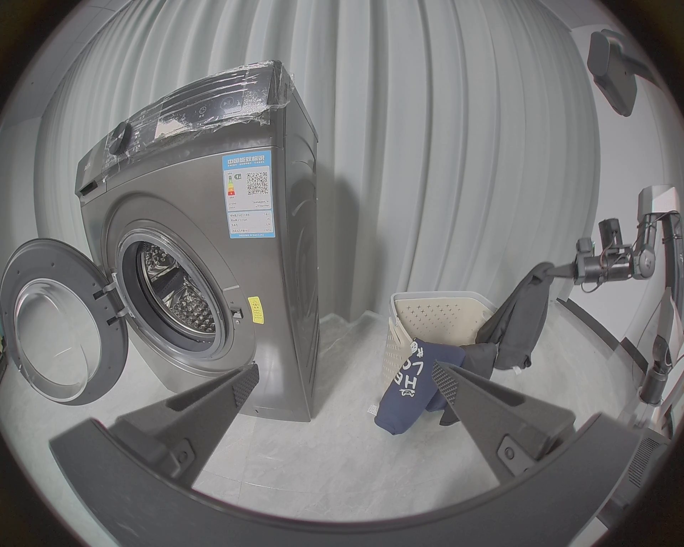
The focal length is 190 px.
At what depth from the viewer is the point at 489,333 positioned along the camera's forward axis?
44.2 cm

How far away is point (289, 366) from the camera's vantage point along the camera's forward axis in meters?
0.355

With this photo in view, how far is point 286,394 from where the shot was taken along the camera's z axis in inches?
16.13

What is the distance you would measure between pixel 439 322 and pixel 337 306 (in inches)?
21.01

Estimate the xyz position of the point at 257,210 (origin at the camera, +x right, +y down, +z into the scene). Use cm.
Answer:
(-11.0, -8.3, 22.2)

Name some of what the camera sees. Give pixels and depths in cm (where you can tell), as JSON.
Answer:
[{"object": "drum", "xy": [174, 291]}, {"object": "washing machine", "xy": [214, 249], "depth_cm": 24.7}]

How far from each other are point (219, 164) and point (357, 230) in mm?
610

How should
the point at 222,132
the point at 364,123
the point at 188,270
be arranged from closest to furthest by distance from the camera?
the point at 222,132
the point at 188,270
the point at 364,123

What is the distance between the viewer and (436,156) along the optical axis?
683mm

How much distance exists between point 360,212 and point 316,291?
1.190 feet

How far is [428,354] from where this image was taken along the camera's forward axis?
36.9 cm

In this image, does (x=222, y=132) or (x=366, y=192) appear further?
(x=366, y=192)

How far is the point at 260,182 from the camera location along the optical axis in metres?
0.207

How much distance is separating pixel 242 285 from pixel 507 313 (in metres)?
0.624

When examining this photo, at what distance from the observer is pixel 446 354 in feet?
1.203

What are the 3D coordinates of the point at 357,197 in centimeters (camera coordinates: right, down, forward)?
(6.3, -30.7, 70.6)

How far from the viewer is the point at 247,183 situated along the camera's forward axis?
20.6cm

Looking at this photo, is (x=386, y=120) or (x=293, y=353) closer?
(x=293, y=353)
